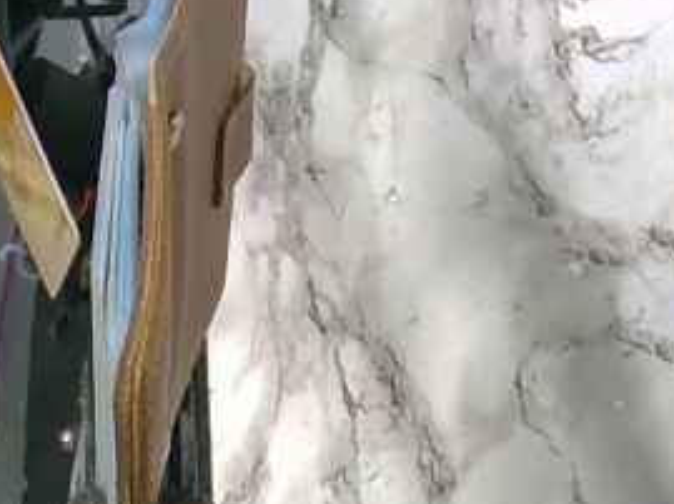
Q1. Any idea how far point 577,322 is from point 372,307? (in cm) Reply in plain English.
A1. Between point 577,322 and point 372,307, the distance is 9 cm.

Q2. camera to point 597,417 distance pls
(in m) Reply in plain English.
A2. Looking through the camera, point 597,417 is about 0.29 m away.

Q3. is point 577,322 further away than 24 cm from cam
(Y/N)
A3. Y

